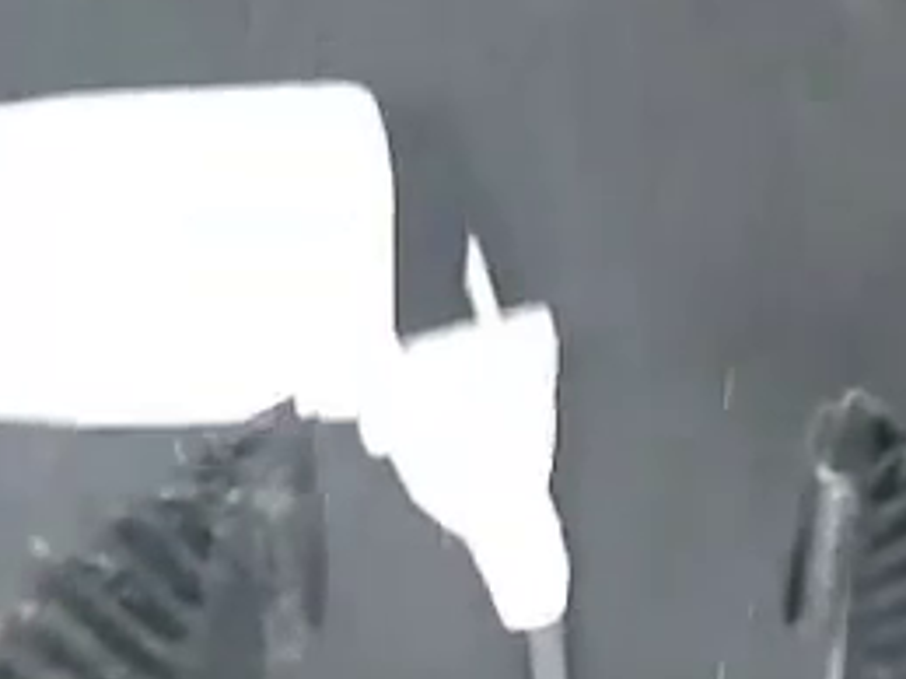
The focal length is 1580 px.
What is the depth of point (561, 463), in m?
0.203
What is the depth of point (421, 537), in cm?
20.7
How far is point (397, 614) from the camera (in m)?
0.212
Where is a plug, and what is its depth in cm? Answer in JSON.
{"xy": [473, 425], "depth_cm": 19.9}
